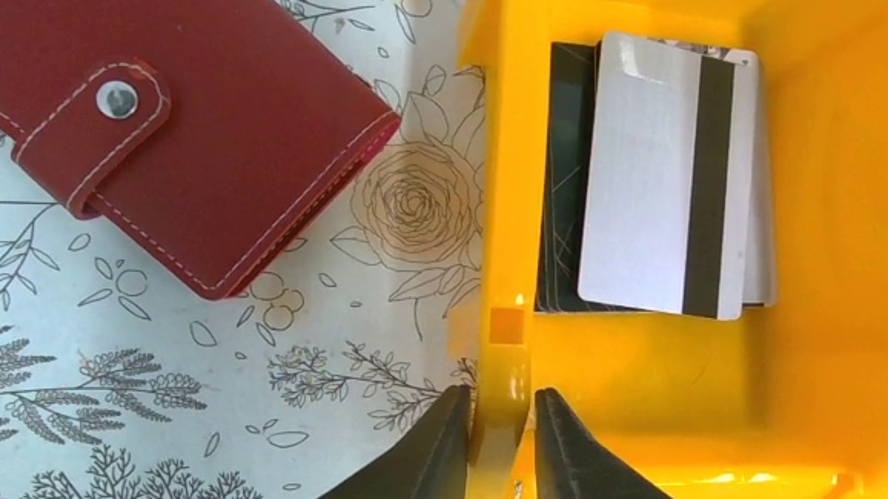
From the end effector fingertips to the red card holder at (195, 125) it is 0.11 meters.
